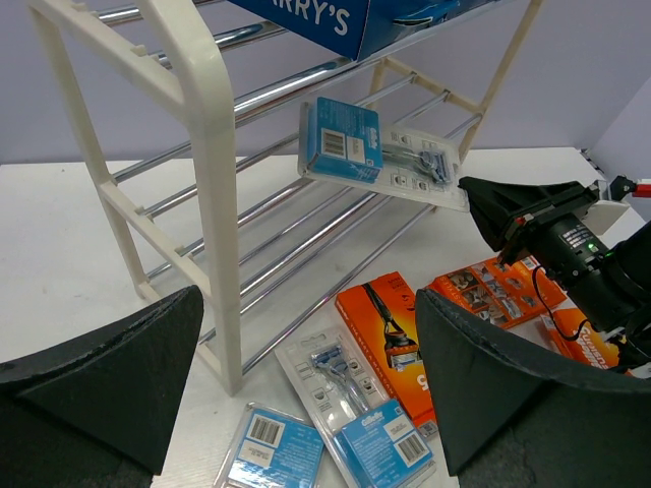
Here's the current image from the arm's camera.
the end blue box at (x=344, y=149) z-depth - 39 centimetres
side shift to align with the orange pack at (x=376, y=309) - Right by 7 centimetres
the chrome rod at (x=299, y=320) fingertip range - 37 centimetres
